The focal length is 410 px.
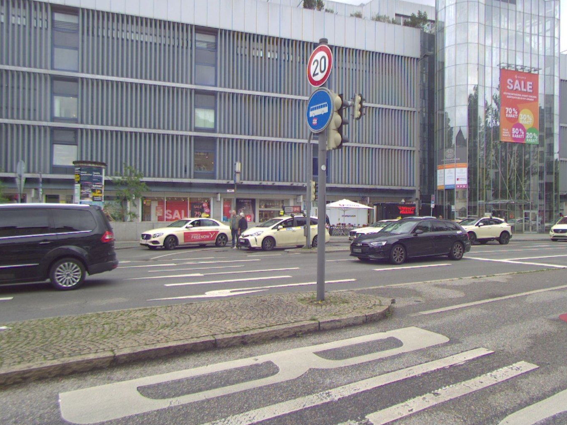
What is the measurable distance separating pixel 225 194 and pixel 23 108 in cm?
1727

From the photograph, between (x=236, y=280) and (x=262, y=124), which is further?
(x=262, y=124)

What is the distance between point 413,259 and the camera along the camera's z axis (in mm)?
13545

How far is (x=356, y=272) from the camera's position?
10.6m

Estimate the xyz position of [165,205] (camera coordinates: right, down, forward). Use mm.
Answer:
(-10963, -658, 38452)

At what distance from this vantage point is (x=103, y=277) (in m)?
8.75

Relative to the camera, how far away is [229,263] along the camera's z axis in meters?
12.4

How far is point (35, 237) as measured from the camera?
8133mm

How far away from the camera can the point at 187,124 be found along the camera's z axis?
36.7m

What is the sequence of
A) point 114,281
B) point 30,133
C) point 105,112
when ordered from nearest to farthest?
point 114,281
point 30,133
point 105,112

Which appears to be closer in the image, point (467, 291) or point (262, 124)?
point (467, 291)

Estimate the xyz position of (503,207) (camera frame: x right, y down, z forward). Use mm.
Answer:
(21320, -493, 40109)

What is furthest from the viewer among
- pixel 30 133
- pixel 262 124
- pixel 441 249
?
pixel 262 124

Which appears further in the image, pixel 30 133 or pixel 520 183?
pixel 520 183

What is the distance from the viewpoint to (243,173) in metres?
38.2

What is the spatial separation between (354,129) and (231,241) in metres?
24.4

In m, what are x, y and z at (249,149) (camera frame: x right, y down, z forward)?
(-3.13, -5.50, 37.83)

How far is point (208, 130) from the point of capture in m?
36.4

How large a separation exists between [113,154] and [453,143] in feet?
101

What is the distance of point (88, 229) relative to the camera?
8556mm

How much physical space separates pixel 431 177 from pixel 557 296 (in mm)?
36406

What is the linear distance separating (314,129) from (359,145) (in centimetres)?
3682

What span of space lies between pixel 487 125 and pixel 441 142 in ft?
14.8
